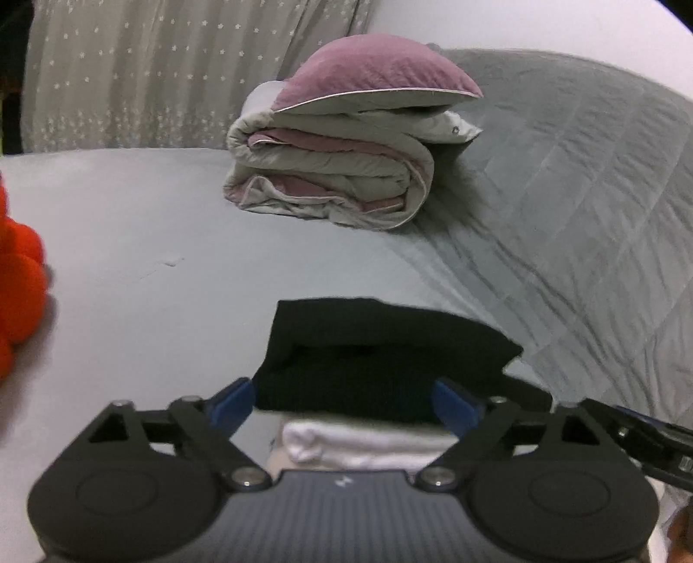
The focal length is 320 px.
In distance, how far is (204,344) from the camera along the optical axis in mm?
371

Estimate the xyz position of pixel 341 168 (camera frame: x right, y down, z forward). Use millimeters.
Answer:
(-7, -299, 668)

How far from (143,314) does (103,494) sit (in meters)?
0.40

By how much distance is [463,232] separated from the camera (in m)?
0.71

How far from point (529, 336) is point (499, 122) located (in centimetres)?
54.3

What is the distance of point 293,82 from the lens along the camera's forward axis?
1.688 ft

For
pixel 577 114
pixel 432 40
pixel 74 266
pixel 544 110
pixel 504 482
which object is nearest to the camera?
pixel 504 482

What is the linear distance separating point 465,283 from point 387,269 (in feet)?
0.56

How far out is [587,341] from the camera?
1.429 ft

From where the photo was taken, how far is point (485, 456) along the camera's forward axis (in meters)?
0.07

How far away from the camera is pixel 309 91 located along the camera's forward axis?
500 millimetres

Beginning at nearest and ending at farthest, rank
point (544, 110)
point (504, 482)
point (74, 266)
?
point (504, 482)
point (74, 266)
point (544, 110)

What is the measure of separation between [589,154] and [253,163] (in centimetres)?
69.2

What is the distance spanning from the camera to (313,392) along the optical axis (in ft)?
0.65

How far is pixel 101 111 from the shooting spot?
1268 millimetres

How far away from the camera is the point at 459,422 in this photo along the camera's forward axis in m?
0.12

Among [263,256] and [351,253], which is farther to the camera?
[351,253]

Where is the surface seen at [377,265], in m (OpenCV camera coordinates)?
(0.067, -0.078, 0.634)

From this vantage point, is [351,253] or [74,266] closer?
[74,266]

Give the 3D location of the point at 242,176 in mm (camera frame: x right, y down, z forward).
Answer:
(-227, -286, 659)

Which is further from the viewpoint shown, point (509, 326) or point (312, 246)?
point (312, 246)

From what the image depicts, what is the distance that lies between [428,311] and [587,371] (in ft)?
1.19

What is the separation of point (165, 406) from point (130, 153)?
3.241 ft
